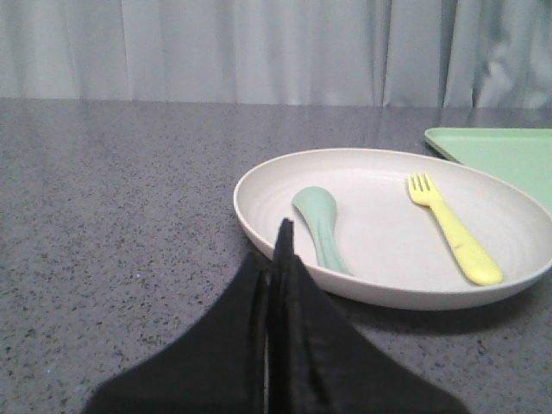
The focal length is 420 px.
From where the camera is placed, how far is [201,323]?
80 millimetres

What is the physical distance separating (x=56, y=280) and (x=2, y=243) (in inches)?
2.81

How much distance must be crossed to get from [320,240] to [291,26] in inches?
19.90

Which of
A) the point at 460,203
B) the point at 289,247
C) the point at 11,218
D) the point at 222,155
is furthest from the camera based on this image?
the point at 222,155

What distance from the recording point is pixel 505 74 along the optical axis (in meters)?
0.749

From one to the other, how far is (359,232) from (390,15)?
0.510 metres

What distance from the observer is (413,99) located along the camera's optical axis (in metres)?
0.758

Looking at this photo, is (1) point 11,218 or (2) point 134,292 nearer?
(2) point 134,292

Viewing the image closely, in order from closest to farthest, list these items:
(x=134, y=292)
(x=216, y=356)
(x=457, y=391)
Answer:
(x=216, y=356) → (x=457, y=391) → (x=134, y=292)

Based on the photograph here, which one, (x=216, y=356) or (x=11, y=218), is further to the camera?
(x=11, y=218)

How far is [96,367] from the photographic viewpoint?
0.656 feet

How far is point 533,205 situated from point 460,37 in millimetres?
498

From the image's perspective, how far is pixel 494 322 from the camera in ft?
0.776

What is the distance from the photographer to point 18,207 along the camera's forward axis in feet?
1.152

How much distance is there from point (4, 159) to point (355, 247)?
38.5 cm

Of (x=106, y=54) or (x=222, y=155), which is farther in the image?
(x=106, y=54)

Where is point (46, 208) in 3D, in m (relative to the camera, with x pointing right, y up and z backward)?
(-0.190, -0.017, -0.351)

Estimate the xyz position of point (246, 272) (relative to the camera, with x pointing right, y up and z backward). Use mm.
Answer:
(-8, -21, -108)

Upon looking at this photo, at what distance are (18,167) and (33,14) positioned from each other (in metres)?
0.372

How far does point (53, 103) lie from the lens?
698 mm

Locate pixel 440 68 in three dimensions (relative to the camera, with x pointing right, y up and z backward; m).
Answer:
(0.283, 0.206, -0.737)

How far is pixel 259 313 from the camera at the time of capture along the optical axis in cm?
9.5

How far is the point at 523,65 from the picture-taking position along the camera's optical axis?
2.444 ft
